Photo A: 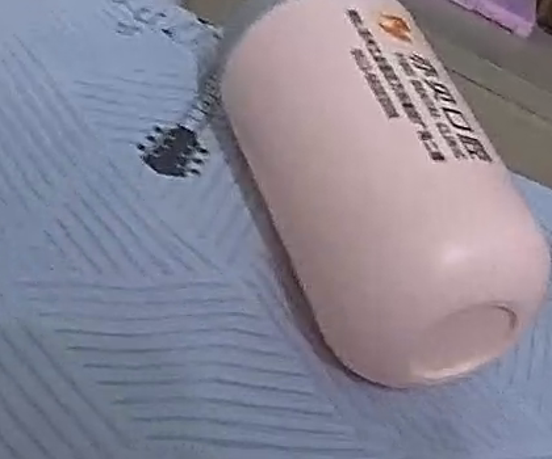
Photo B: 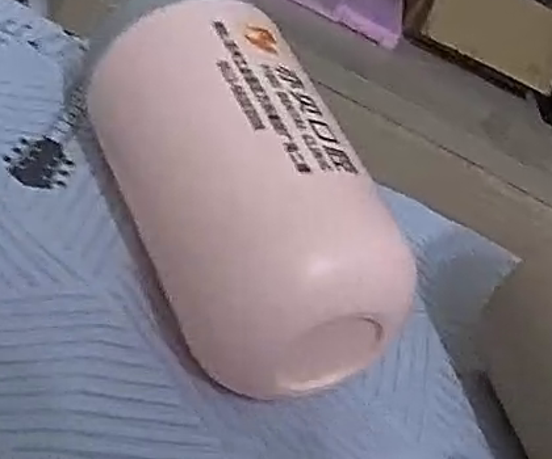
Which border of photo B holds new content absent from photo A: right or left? Right.
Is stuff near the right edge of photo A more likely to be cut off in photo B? No.
